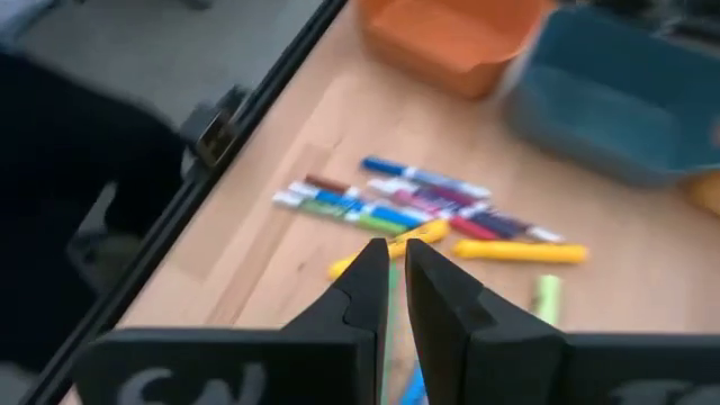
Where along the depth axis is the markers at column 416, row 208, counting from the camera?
38.5cm.

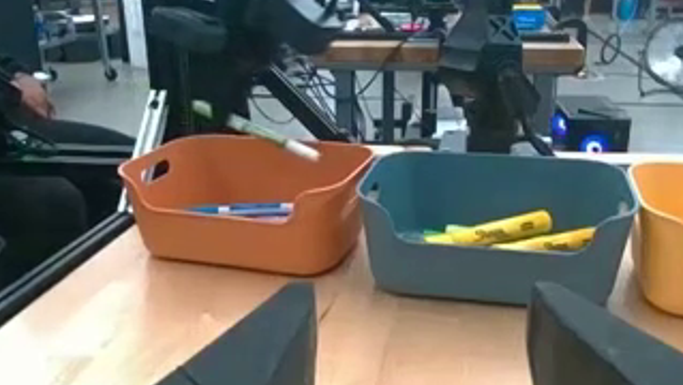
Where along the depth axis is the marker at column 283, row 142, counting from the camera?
68.4cm.

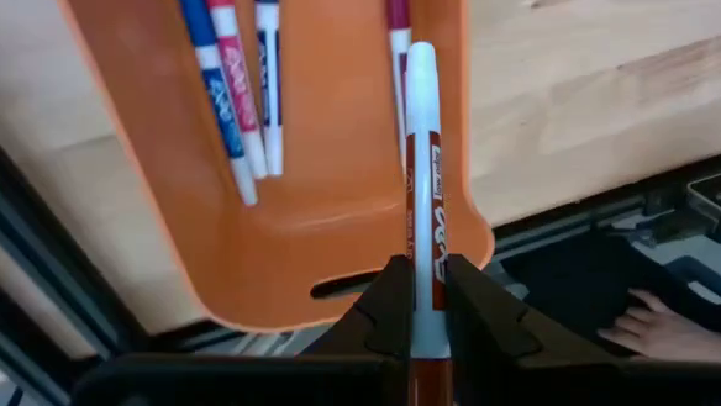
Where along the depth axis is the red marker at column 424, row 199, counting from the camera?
9.7cm.

